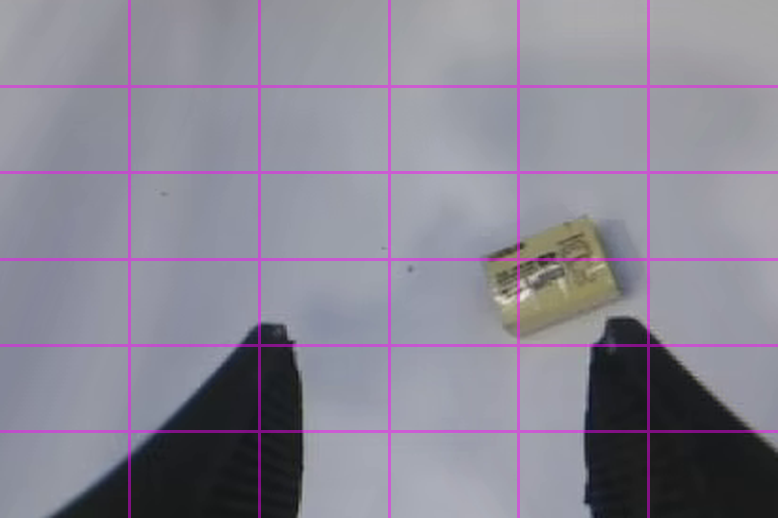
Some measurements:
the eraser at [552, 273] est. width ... 3.3 cm
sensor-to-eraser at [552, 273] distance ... 24.6 cm
